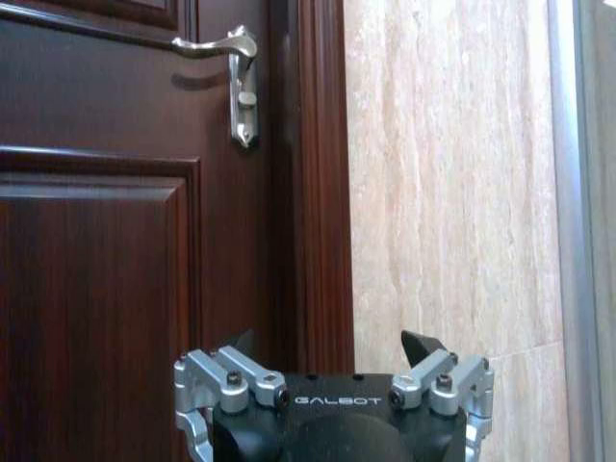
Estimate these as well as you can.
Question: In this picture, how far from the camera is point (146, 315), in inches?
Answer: Close to 17.6 inches.

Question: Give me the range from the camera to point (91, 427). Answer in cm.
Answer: Point (91, 427) sits about 42.3 centimeters away.

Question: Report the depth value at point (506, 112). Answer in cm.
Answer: 56.5 centimeters.

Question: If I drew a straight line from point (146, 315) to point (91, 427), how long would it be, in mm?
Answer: 128 millimeters

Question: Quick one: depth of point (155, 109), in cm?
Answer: Maybe 45.9 centimeters.

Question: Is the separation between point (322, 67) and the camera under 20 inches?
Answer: Yes

